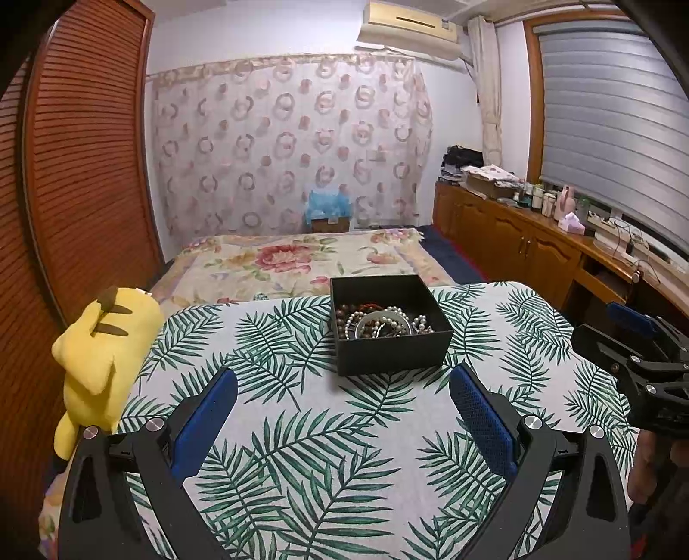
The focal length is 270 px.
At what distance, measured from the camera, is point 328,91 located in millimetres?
1611

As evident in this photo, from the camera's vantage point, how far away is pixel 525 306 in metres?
0.402

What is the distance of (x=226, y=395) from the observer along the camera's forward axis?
97 millimetres

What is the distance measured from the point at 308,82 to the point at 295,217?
44.56 inches

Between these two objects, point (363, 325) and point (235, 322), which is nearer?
point (363, 325)

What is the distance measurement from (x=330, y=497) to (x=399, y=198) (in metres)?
2.246

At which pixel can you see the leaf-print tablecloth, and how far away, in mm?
[302,452], 208 mm

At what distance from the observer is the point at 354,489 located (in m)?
0.178

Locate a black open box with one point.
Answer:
[394, 351]

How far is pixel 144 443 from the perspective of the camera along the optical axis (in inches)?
2.02

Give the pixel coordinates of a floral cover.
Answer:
(293, 259)

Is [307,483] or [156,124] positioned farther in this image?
[156,124]

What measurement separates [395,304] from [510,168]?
207.3 centimetres

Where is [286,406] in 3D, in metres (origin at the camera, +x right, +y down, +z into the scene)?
(-0.059, 0.116, 0.251)

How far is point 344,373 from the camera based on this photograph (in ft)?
0.932

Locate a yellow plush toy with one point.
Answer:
(101, 349)

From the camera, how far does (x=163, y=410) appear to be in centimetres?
22.6

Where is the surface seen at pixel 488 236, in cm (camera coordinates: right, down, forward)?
(98.6, -39.0, 160.6)

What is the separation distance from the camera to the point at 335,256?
1.249 m

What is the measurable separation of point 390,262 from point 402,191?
120.8 centimetres

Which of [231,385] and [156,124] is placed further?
[156,124]
